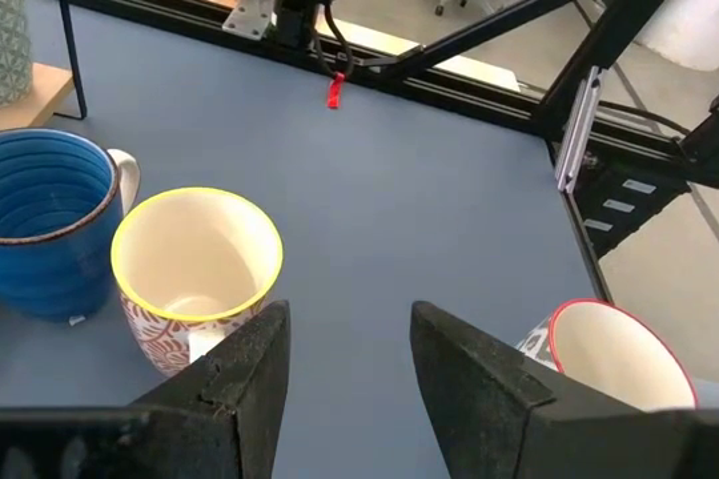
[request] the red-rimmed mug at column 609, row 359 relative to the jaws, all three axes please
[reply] right by 17.0 cm, down by 10.0 cm, forward by 12.4 cm
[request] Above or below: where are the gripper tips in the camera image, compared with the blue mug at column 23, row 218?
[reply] below
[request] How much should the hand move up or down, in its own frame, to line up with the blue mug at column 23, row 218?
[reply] down by 2.1 cm
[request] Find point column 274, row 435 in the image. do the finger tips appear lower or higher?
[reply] higher
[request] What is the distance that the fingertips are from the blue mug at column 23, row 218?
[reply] 24.9 cm
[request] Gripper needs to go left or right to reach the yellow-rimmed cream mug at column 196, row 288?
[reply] left
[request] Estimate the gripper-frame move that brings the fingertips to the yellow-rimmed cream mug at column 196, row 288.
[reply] left by 8.7 cm, down by 6.9 cm, forward by 16.0 cm
